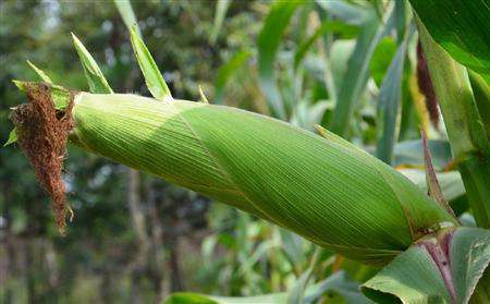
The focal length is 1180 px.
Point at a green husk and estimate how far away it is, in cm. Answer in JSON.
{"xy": [264, 171], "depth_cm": 63.8}
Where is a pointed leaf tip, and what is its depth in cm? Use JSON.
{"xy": [149, 68], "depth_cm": 67.4}
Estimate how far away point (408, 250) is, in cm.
64.4
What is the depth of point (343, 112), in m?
0.97
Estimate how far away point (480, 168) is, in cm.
69.0
